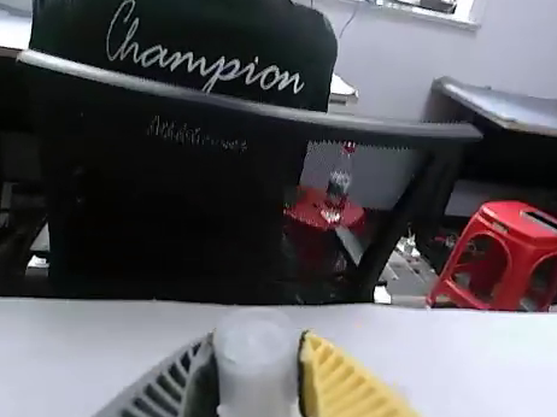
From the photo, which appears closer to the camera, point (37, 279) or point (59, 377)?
point (59, 377)

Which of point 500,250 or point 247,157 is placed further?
point 500,250

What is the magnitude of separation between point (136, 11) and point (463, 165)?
5.864 ft

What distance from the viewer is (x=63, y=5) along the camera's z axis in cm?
69.4

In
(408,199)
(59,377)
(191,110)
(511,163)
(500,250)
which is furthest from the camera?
(511,163)

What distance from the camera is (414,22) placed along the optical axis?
2109 millimetres

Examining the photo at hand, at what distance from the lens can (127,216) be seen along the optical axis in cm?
63.7

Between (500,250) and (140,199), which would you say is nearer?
(140,199)

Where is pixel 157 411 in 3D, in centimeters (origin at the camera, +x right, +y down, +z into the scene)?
(-2.1, 3.5, 9.3)

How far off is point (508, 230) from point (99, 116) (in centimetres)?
150.6

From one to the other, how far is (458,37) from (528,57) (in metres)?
0.320

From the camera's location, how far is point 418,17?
6.890 ft

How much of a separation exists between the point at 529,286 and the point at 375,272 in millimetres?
1253

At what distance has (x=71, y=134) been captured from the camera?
56.9cm

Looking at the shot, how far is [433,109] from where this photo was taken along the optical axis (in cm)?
226.1

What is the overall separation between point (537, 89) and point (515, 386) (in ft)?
6.839

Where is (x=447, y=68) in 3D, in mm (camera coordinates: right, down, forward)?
(672, -556, 2200)

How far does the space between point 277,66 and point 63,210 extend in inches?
13.25

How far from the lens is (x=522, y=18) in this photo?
2.168m

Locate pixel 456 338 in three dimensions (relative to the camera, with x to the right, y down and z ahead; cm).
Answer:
(18.6, 13.6, 56.7)

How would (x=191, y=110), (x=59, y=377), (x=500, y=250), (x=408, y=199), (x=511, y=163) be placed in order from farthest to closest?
(x=511, y=163)
(x=500, y=250)
(x=408, y=199)
(x=191, y=110)
(x=59, y=377)

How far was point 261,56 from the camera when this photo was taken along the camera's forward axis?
0.738 meters

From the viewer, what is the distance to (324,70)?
791 millimetres
